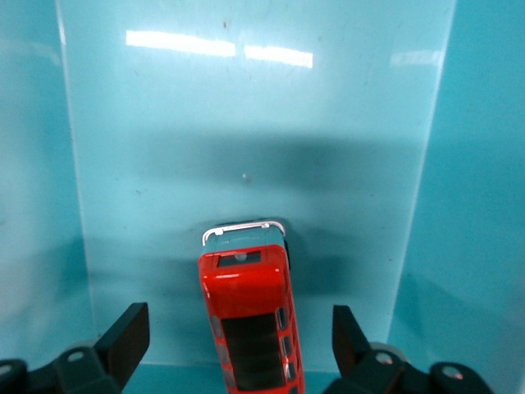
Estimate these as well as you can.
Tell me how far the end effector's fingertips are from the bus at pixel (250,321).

Roughly 0.5 cm

